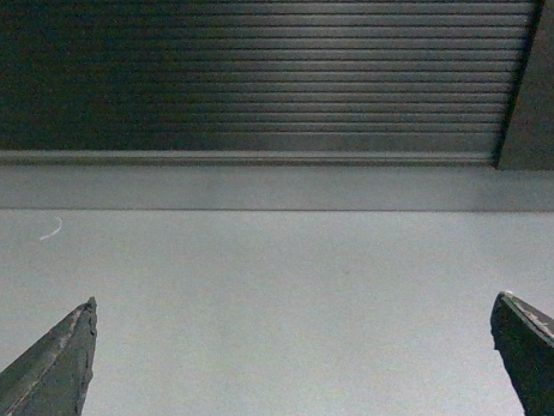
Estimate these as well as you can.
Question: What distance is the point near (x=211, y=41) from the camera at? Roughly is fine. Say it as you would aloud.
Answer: Thirty-seven inches

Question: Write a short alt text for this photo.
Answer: Two dark gripper fingers in front of a bare grey surface and a dark ridged panel.

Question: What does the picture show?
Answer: It shows a mostly empty light grey surface below a dark, horizontally ridged panel, with gripper fingers at the bottom corners.

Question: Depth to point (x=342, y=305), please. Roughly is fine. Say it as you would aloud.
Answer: Thirty-seven inches

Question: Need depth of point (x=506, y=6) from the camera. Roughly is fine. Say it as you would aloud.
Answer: Thirty-six inches

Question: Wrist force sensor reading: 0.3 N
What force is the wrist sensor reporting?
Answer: The wrist sensor is reporting a force of 0.3 N.

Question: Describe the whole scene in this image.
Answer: A plain, pale grey surface fills most of the view, with a dark panel of horizontal ridges or slats across the top. Two dark gripper fingers reach in from the lower left and lower right corners. A small, thin, pale curved mark or strand is on the left side of the surface.

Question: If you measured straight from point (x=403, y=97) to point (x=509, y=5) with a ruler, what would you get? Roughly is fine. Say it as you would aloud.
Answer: Ten inches

